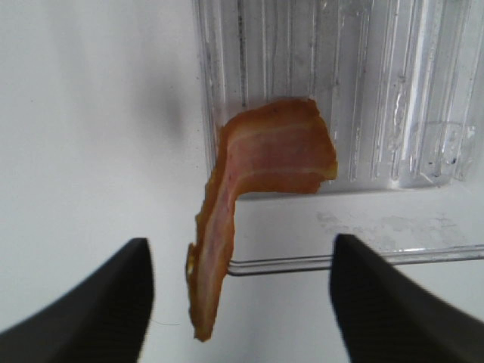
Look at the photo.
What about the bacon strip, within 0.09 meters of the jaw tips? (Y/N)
Y
